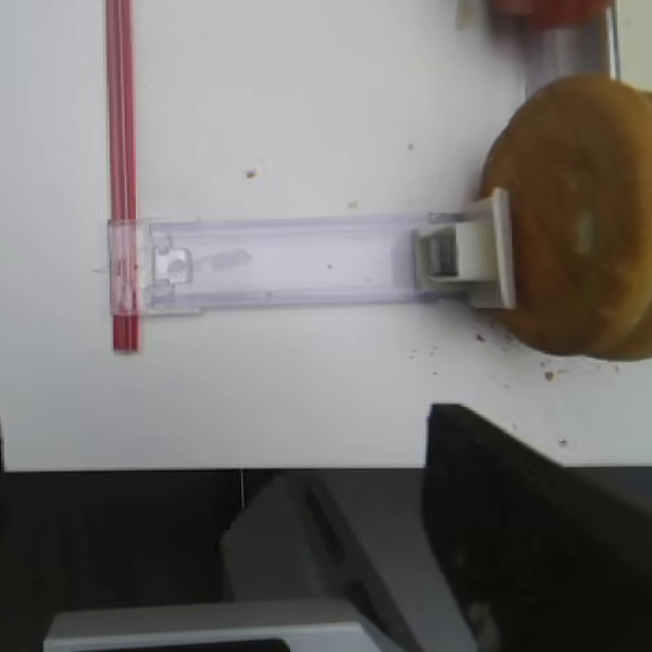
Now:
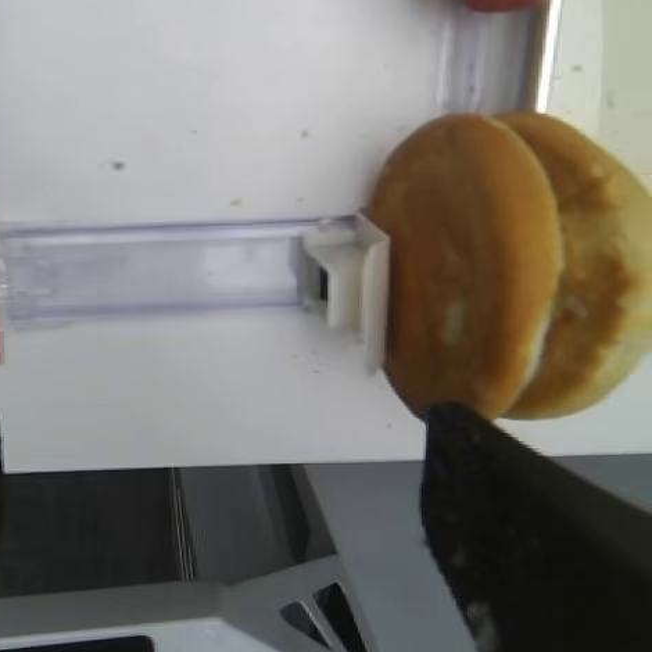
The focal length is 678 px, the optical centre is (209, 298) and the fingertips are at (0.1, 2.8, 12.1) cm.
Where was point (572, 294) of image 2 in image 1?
out of view
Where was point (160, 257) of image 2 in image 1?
[288, 251]
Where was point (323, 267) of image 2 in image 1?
[450, 226]
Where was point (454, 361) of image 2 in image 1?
[592, 266]
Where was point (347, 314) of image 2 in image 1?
[479, 260]
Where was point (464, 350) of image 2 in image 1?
[600, 251]
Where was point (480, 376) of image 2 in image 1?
[621, 261]
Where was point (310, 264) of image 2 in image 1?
[427, 246]
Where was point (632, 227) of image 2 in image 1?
out of view
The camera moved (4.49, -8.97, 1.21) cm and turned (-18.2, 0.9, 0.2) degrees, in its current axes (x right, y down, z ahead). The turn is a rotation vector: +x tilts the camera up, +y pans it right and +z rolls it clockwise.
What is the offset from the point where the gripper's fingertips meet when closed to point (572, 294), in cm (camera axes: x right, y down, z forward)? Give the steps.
Same point in image 1: out of view, so can't triangulate
Depth by eye: about 17.6 cm
Right of the camera = (x - centre x) * depth / focal length = (572 - 209) * 17.6 / 678 = 9.4 cm
Down from the camera = (y - centre y) * depth / focal length = (294 - 298) * 17.6 / 678 = -0.1 cm
Offset = (right, down, depth) - fingertips = (9.4, -0.1, 17.6) - (0.1, 2.8, 12.1) = (9.3, -2.9, 5.5) cm
Between the fingers? no
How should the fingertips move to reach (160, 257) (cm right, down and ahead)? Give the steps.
Same point in image 1: (288, 251)
Lens distortion: small
With the camera's turn undone = (288, 251) rotated by (18.2, -0.9, -0.2) degrees = (282, 22)
Disparity in y = 22 - 257 = -235 px
Pixels from centre = 22 - 298 = -276 px
Depth = (focal length * move down - pixels from centre * move ahead) / disparity = (678 * (-8.97) - (-276) * 1.21) / (-235) = (-6081.66 - (-333.96)) / (-235) = -5747.7 / (-235) = 24.5 cm
Right of the camera = (x - centre x) * depth / focal length = (160 - 209) * 24.5 / 678 = -1.8 cm
Down from the camera = (y - centre y) * depth / focal length = (257 - 298) * 24.5 / 678 = -1.5 cm
Offset = (right, down, depth) - fingertips = (-1.8, -1.5, 24.5) - (0.1, 2.8, 12.1) = (-1.9, -4.3, 12.4) cm
Between the fingers? no
